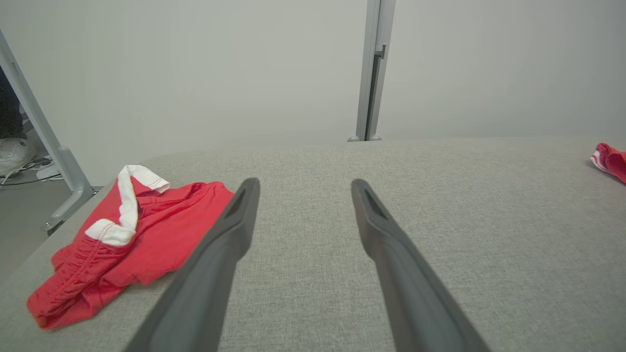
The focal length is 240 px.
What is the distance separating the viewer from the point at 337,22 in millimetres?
599

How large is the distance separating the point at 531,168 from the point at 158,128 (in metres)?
0.91

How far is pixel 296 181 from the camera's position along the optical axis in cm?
33.6

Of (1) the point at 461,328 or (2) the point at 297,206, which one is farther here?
(2) the point at 297,206

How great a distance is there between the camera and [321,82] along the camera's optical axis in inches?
26.68

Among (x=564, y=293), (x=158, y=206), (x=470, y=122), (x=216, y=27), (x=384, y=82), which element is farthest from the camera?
(x=470, y=122)

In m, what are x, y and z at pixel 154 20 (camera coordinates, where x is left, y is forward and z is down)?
(0.396, 0.586, -0.378)

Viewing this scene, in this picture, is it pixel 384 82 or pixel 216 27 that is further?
pixel 384 82

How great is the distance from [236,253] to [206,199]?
0.732 ft

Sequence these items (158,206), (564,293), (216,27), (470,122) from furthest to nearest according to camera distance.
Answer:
(470,122) > (216,27) > (158,206) > (564,293)

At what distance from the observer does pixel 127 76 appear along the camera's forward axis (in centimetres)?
65.6

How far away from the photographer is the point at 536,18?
23.27 inches

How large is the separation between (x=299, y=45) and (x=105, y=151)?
2.387 ft

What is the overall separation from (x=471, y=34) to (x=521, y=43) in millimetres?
150

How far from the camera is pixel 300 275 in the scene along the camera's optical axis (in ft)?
0.69

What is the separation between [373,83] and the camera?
2.284ft

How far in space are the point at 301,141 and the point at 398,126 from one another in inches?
12.29

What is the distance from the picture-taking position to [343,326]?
17.6 cm

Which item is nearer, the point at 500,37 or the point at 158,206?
the point at 158,206

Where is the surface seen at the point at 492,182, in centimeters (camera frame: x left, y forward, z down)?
(-24.1, 31.4, 1.7)

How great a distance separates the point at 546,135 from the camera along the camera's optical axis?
771mm

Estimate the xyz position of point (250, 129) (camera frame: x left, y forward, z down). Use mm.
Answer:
(193, 750, -125)

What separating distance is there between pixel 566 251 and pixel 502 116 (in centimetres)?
67.7
